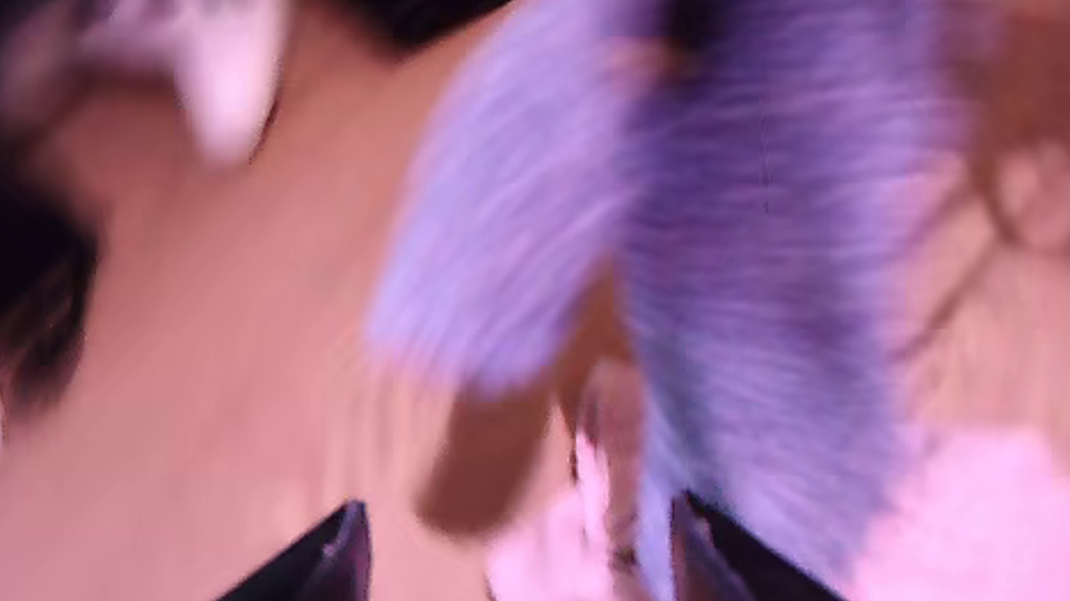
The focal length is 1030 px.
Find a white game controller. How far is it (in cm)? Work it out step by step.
Pixel: (200, 12)
Edge pixels: (41, 0), (286, 34)
Span in pixels = √((286 − 41)² + (34 − 0)²) = 247 px
Actual span ≈ 12.2 cm
Depth = focal length × actual span ÷ span in pixels = 1030 × 12.2 ÷ 247 = 50.9 cm
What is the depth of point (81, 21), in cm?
49.7
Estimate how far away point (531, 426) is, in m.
0.381
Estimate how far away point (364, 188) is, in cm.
46.8
